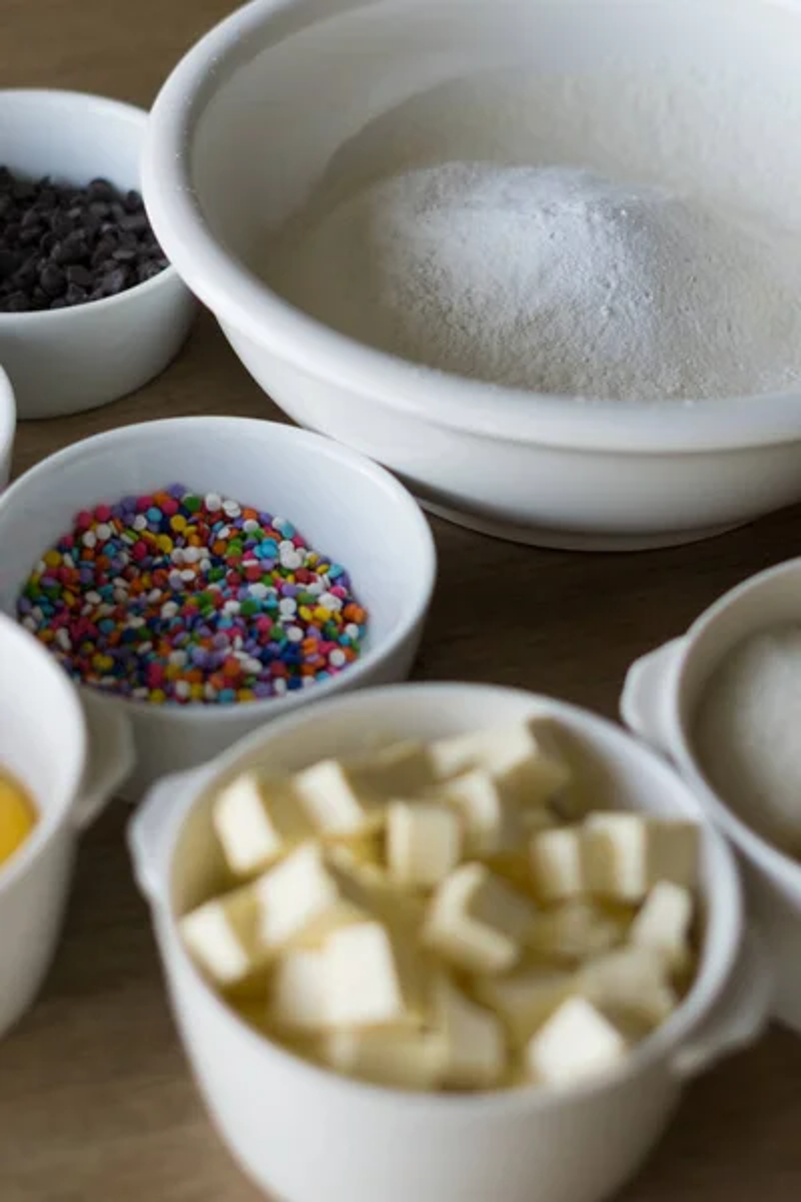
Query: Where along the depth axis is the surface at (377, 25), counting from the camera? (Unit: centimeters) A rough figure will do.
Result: Roughly 61 cm.
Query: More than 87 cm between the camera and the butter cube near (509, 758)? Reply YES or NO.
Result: NO
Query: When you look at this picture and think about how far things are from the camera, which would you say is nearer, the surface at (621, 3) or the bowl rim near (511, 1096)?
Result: The bowl rim near (511, 1096).
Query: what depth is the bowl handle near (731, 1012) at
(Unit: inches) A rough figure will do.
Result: The bowl handle near (731, 1012) sits about 16 in away.
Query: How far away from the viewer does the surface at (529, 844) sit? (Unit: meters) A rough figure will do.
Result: I'd estimate 0.42 m.
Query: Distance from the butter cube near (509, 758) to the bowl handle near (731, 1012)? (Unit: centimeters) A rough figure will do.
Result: Just about 6 cm.
